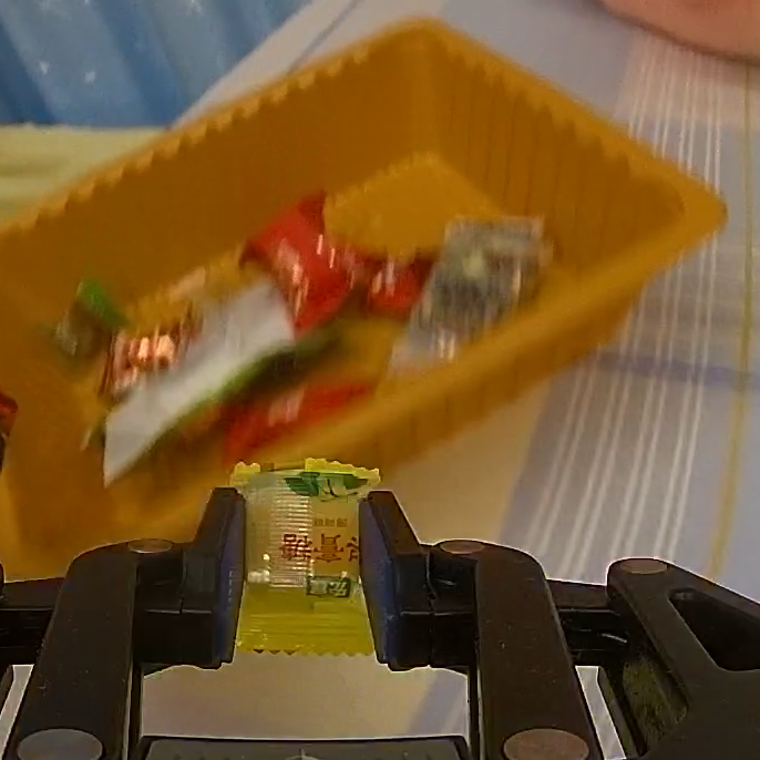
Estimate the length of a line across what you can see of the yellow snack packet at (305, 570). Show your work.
True span ≈ 3.3 cm
Edges: (305, 461), (305, 653)
Apparent span = 653 − 461 = 192 px
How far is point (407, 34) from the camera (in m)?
0.398
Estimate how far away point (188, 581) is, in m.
0.095
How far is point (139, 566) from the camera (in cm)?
9.4
